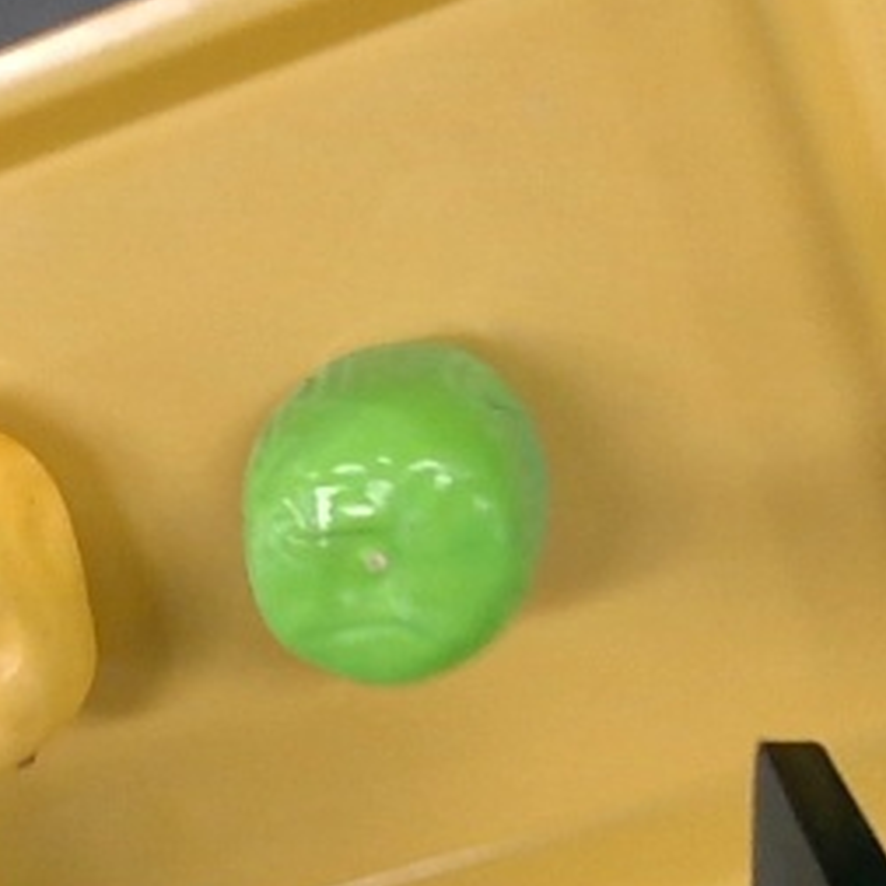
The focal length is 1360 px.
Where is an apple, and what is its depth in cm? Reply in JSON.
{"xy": [400, 506], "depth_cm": 26.7}
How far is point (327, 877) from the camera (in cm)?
36.1
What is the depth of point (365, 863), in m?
0.359
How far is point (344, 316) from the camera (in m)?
0.335
